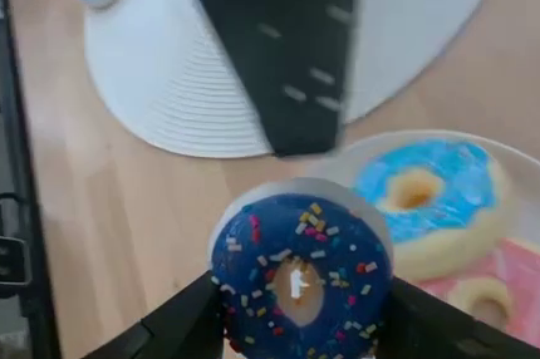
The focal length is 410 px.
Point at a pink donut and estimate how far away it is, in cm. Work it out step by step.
Position in the image: (518, 279)
Endpoints: (505, 313), (538, 248)
Size in pixels = sqrt((538 - 505)^2 + (313 - 248)^2) = 73 px
Physical size ≈ 3.4 cm
Depth = focal length * physical size / size in pixels = 410 * 3.4 / 73 = 19.1 cm
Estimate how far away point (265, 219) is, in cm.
8.3
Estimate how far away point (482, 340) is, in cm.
6.8
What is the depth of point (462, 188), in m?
0.186
